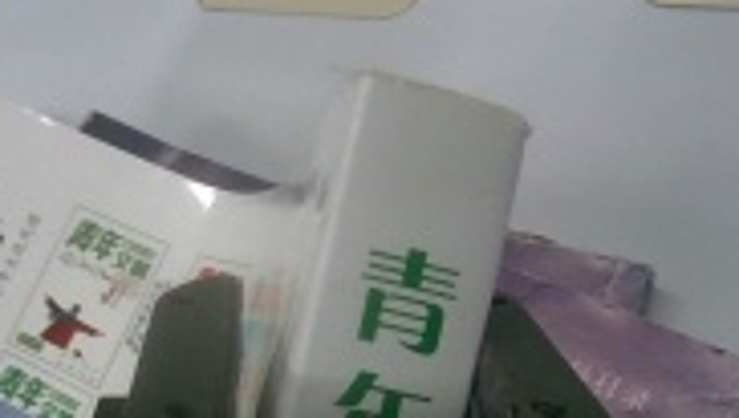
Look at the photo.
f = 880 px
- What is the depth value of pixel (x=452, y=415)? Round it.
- 3 inches
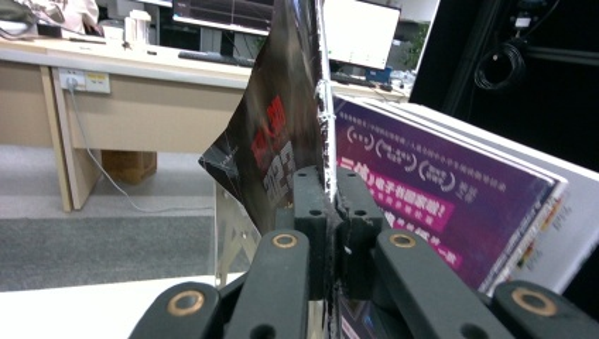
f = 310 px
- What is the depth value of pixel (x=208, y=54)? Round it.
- 65 inches
